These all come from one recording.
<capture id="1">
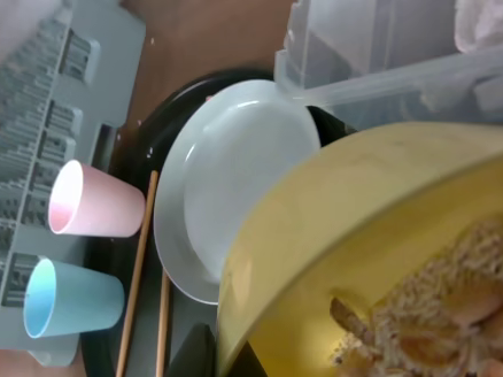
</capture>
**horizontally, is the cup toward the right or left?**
left

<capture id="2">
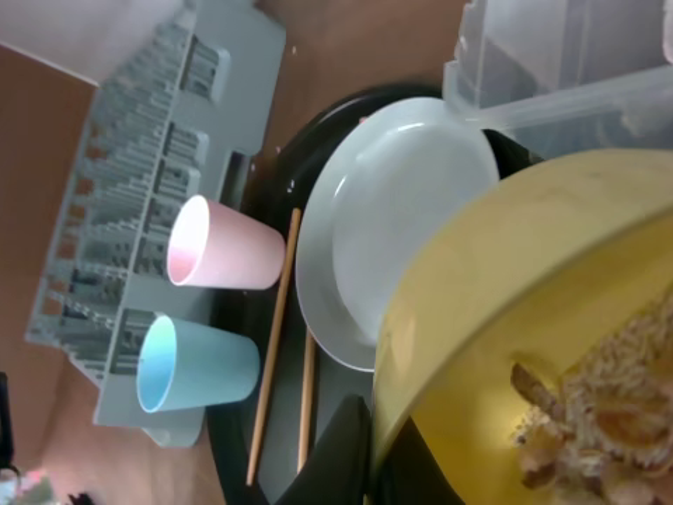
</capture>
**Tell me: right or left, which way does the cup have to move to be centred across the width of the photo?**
right

